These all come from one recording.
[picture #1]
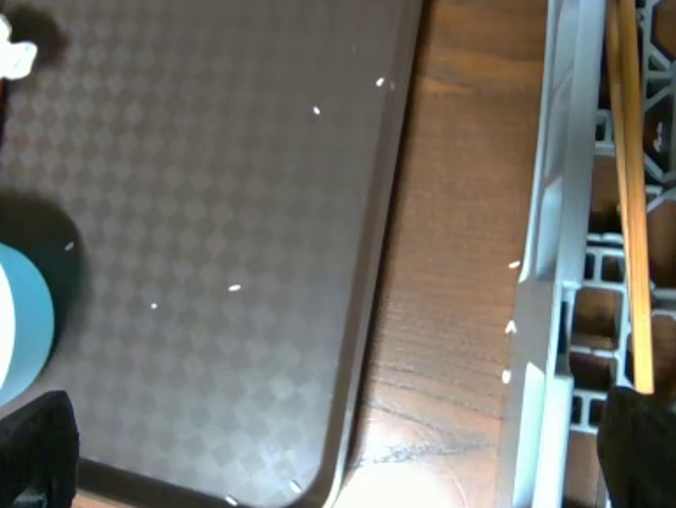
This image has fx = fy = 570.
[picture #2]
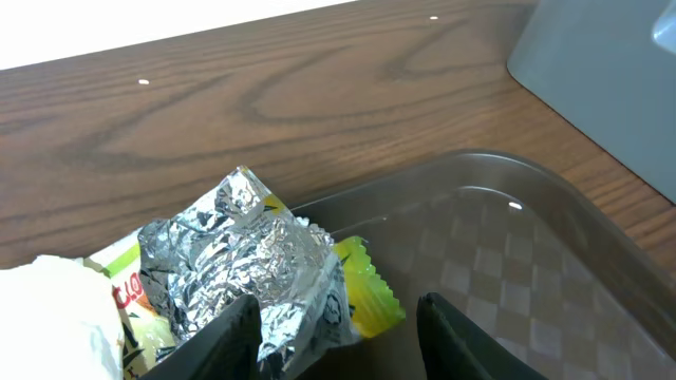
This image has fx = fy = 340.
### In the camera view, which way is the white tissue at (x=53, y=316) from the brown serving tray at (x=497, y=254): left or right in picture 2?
left

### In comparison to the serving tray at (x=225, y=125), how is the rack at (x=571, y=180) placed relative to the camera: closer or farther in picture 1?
closer

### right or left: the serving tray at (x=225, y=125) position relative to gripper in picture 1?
left

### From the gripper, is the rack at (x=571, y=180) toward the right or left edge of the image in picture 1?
right

